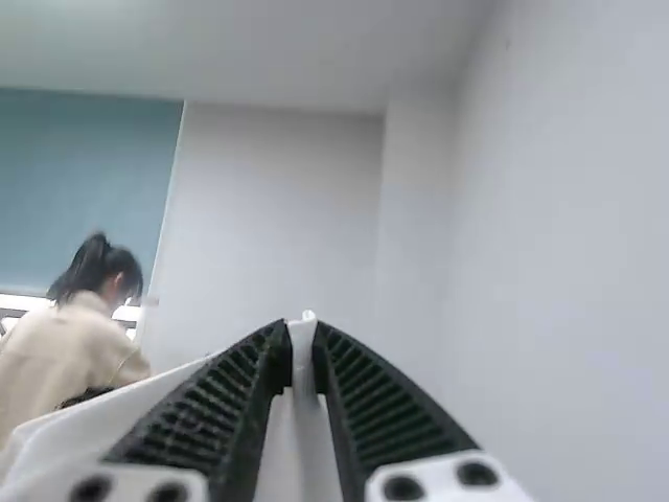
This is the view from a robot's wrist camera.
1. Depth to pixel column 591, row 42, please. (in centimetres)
~71 centimetres.
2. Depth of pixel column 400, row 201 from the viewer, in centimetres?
~136 centimetres.
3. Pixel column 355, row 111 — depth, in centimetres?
~166 centimetres.
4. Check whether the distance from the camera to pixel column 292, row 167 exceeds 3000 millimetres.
No.
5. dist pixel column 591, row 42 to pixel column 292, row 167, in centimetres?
~108 centimetres.
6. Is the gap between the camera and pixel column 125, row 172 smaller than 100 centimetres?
No.
